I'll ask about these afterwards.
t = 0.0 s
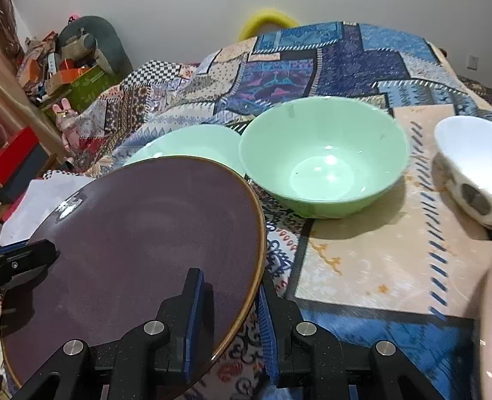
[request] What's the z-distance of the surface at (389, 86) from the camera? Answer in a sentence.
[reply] I'd estimate 15.3 inches.
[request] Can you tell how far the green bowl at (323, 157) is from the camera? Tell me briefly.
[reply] 10.2 inches, roughly.
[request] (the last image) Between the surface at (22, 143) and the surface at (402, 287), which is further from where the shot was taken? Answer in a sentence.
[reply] The surface at (22, 143) is the more distant one.
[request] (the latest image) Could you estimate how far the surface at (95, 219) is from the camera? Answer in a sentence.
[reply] It's 7.2 inches away.
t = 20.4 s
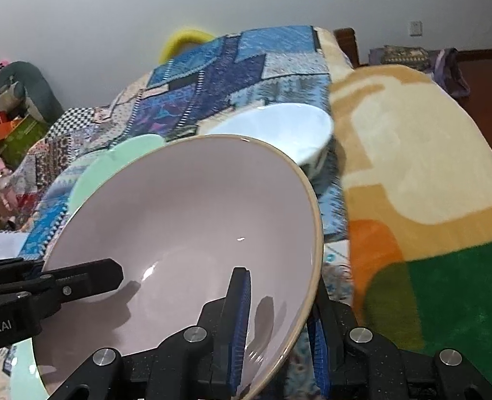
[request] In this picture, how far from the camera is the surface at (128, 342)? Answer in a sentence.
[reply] The surface at (128, 342) sits about 5.7 inches away.
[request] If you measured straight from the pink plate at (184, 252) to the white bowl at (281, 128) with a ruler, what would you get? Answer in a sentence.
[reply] The distance is about 8.1 inches.
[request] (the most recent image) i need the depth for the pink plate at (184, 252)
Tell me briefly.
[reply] Depth: 6.8 inches.
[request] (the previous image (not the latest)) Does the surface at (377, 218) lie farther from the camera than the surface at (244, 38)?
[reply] Nope.
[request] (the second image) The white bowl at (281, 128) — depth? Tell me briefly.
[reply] 12.9 inches, roughly.
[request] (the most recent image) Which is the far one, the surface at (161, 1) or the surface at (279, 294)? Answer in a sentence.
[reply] It's the surface at (161, 1).
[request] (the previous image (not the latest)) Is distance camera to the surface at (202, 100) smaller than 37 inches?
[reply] Yep.
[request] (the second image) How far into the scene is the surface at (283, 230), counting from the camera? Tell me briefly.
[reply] About 5.1 inches.
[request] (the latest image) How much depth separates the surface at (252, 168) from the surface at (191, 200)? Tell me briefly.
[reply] By about 1.1 inches.
